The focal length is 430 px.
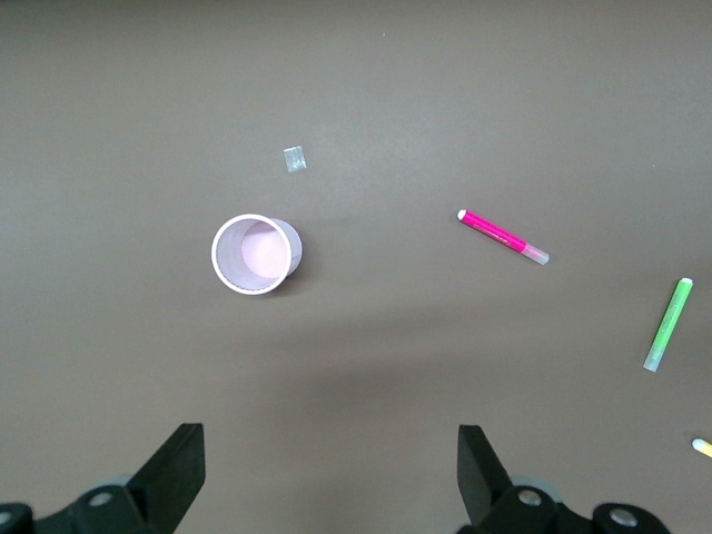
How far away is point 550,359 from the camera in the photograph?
58.7cm

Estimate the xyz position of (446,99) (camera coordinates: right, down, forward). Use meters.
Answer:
(0.112, -0.220, 0.550)

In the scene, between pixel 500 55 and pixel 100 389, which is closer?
pixel 500 55

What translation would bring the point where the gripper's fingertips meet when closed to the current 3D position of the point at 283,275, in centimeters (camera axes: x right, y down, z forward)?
(-7.7, -5.8, 32.8)

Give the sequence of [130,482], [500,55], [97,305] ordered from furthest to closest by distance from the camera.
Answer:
[97,305] → [500,55] → [130,482]

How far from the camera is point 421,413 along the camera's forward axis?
60.0cm

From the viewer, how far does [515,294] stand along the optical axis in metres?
0.577

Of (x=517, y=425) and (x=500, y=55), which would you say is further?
(x=517, y=425)

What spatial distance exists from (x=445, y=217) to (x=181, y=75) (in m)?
0.389

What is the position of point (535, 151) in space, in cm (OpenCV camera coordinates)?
(22.8, -15.5, 55.5)

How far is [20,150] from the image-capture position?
57.0 centimetres

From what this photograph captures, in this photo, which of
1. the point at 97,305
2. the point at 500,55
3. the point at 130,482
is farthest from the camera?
the point at 97,305

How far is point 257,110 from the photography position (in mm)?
557

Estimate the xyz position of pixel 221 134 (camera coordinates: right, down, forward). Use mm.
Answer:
(-180, -180, 562)

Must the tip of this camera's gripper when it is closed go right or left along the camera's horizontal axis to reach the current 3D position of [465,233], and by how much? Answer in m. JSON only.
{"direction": "right", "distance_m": 0.150}

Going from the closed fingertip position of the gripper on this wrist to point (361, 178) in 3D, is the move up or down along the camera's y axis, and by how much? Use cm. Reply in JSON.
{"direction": "up", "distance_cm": 18.4}

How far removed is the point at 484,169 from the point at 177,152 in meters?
0.403

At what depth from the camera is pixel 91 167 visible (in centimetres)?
57.0

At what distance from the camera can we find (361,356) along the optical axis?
1.945 feet

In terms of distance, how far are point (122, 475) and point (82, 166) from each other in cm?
44.1

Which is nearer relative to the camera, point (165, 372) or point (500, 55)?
point (500, 55)

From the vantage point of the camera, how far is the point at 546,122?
1.804ft

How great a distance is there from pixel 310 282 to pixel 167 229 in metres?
0.206

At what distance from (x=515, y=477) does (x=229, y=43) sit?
69.7cm

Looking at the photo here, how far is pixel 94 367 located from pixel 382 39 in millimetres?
592

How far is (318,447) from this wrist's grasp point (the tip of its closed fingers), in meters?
0.486

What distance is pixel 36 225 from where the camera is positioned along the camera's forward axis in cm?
58.1
